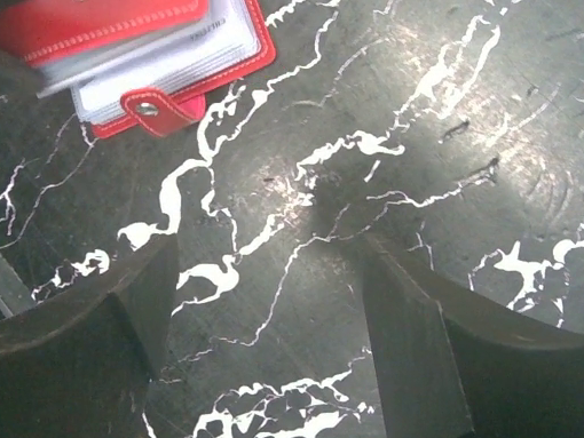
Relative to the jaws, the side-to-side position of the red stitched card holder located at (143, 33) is 5 centimetres left.
